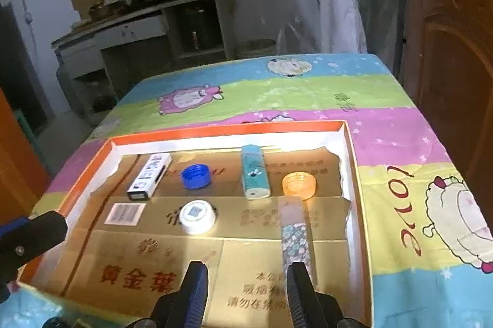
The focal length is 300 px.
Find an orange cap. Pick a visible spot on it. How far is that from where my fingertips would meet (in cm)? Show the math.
Where the fingertips would meet: pixel (252, 275), depth ≈ 12.9 cm
Orange cap: pixel (298, 183), depth ≈ 26.6 cm
Ahead = object depth - fingertip depth = 26.6 - 12.9 = 13.7 cm
Right of the fingertips ≈ 4.3 cm
Down from the fingertips ≈ -4.5 cm
Total distance = sqrt(ahead^2 + right^2 + down^2) = sqrt(13.7^2 + 4.3^2 + (-4.5)^2) = 15.0 cm
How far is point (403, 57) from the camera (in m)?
1.016
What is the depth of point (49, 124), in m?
2.318
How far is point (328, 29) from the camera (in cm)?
130.5
